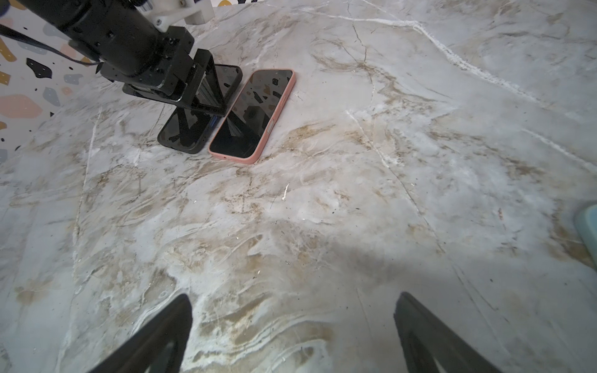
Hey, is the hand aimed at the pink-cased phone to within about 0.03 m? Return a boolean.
false
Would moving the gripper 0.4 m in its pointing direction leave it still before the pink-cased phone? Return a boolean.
false
